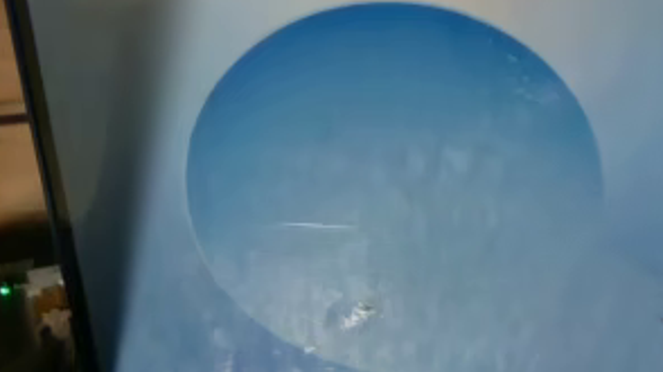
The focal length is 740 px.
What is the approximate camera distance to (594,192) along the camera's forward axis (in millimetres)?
72

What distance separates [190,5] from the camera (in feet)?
0.220

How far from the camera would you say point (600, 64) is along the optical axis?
0.065m

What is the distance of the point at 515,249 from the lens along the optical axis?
76 mm

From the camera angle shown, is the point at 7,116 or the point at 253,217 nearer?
the point at 253,217

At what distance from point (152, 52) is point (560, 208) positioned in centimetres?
4.3

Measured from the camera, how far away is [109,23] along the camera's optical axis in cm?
6.9

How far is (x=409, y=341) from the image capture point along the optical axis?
0.084 metres

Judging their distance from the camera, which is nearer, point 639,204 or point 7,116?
point 639,204

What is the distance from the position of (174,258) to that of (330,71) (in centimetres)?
2.8

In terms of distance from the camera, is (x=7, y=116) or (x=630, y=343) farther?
(x=7, y=116)

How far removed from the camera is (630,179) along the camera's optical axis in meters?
0.071

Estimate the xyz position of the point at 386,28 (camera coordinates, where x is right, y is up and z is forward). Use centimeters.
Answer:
(0.5, 1.4, 6.6)

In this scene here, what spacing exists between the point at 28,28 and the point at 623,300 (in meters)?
0.067

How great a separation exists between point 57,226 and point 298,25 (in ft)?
0.119

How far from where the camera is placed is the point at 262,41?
2.68 inches

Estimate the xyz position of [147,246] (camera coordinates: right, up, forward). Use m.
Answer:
(-0.019, -0.006, 0.081)

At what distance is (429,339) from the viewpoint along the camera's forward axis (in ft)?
0.273

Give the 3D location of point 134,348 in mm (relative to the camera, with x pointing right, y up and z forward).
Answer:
(-22, -18, 88)

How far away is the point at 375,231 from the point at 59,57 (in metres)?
0.035
